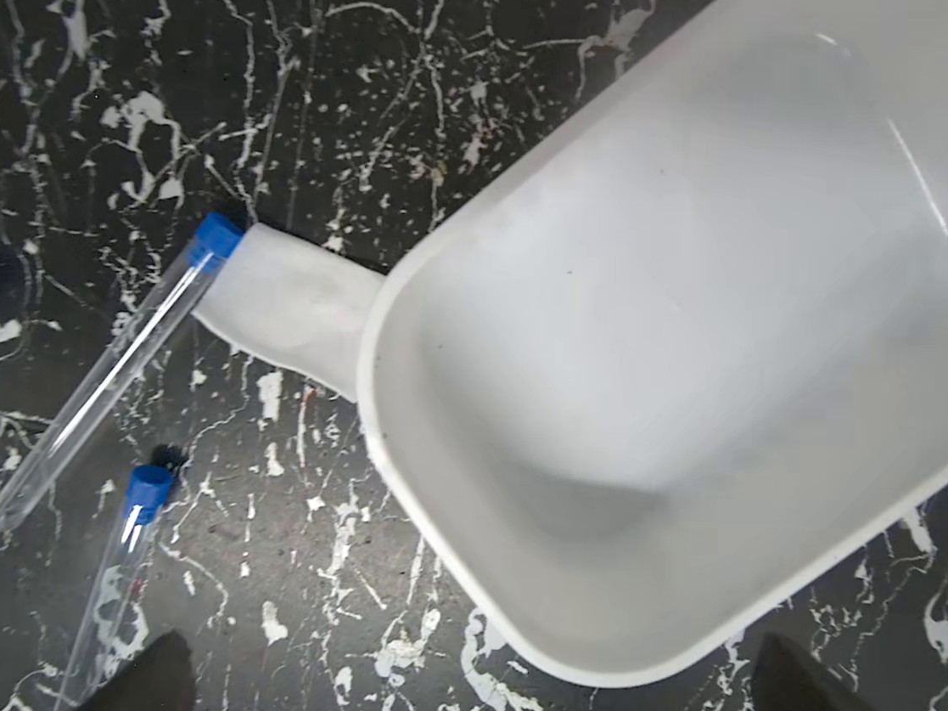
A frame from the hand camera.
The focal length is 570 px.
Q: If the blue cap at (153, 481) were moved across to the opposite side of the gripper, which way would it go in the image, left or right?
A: right
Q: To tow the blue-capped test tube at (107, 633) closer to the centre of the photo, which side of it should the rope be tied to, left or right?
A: right
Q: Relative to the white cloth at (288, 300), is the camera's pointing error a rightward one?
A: yes
